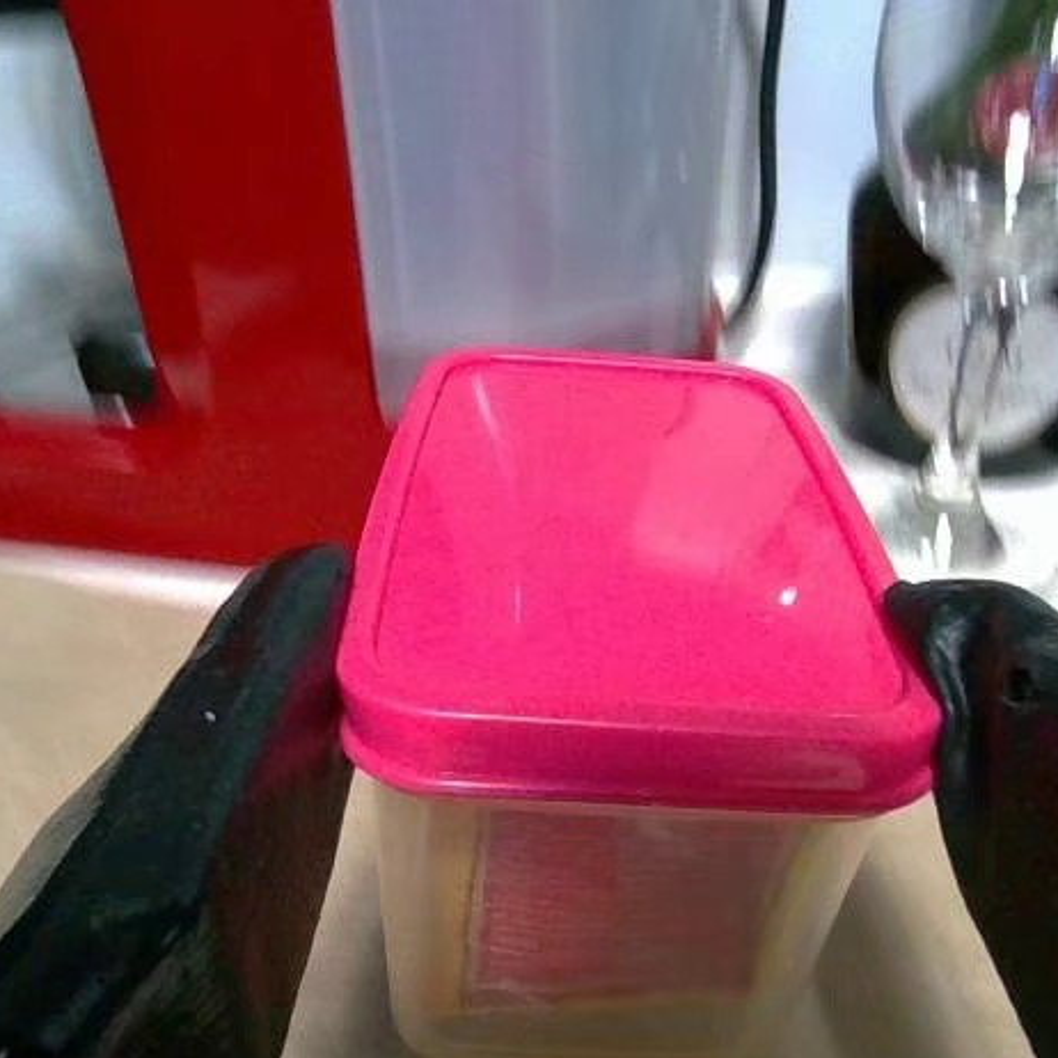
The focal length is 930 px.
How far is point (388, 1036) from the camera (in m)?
0.13
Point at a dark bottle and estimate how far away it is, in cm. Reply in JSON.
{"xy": [1054, 58], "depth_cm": 23.3}
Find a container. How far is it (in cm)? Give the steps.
Pixel: (637, 711)
Endpoints: (346, 702), (934, 730)
Apparent size = sqrt((934 - 346)^2 + (730 - 702)^2) = 589 px
Physical size: about 5.2 cm
Distance from the camera = focal length * physical size / apparent size = 930 * 5.2 / 589 = 8.2 cm
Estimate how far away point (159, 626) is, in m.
0.23
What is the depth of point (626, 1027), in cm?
11.7
